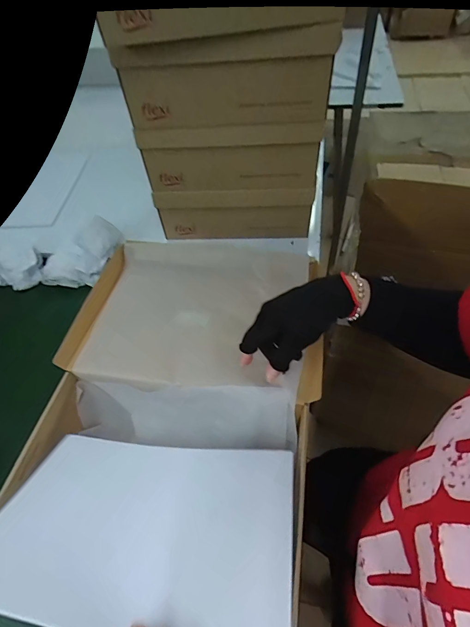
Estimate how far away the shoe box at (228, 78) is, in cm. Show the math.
Edge pixels: (112, 64), (341, 37)
True size ≈ 42.5 cm
Size in the image = √((341 − 112)² + (64 − 37)²) = 231 px
Focal length ≈ 340 px
Depth = focal length × true size ÷ size in the image = 340 × 42.5 ÷ 231 = 62.6 cm
